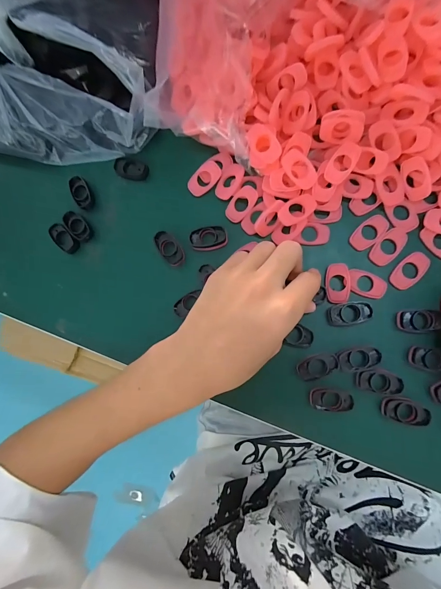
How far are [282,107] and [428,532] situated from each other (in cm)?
45.9

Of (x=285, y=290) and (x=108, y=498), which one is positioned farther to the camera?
(x=108, y=498)

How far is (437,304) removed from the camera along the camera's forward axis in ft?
0.764

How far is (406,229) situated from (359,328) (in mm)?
88

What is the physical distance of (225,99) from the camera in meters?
0.237

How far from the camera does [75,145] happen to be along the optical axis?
27.2 cm

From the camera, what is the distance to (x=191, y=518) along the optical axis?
318 mm

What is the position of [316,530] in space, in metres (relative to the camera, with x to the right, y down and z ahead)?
(0.094, 0.231, 0.286)

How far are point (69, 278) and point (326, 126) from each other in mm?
264

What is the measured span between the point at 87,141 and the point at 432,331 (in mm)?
336

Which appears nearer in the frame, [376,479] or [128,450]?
[376,479]

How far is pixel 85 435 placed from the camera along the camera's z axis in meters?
0.225

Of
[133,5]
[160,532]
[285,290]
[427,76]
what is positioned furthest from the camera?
[160,532]

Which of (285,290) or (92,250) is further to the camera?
(92,250)

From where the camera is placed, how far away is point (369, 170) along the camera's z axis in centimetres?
23.3

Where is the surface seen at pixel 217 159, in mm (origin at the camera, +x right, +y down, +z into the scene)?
(-3, -121, 261)

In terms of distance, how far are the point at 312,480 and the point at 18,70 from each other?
1.708 feet

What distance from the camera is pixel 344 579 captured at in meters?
0.235

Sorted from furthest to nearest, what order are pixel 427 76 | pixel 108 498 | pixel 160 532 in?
pixel 108 498 → pixel 160 532 → pixel 427 76

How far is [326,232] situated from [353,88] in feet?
0.373

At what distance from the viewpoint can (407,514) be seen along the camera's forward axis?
32.3 cm

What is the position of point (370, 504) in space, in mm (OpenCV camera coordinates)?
(169, 236, 327)

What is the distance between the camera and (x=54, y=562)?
22.2 centimetres
